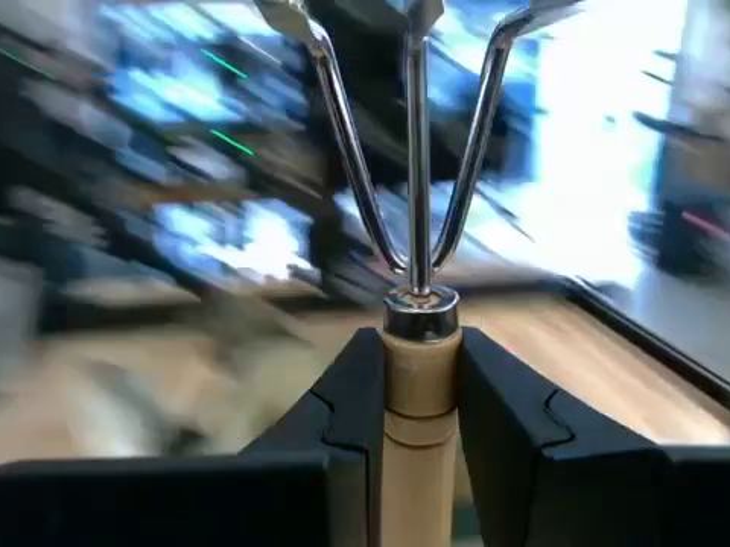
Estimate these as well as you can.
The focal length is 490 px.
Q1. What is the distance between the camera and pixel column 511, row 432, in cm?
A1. The camera is 7 cm from pixel column 511, row 432.

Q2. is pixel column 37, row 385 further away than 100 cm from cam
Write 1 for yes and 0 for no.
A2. 0

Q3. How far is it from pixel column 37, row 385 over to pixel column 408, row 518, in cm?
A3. Estimated: 54 cm.

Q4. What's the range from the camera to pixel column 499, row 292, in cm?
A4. The camera is 74 cm from pixel column 499, row 292.

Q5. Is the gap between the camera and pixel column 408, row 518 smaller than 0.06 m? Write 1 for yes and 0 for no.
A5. 0

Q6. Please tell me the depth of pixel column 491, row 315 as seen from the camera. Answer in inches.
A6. 26 in, roughly.

